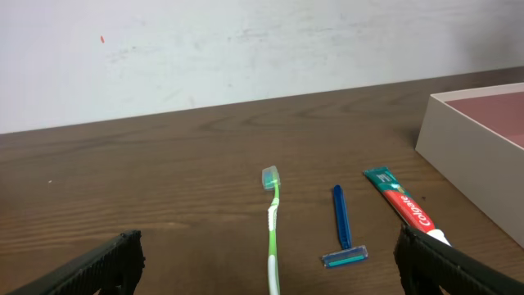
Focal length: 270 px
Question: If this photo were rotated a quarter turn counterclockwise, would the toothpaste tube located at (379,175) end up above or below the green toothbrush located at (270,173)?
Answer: above

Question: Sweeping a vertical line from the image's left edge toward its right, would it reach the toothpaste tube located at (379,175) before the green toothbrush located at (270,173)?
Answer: no

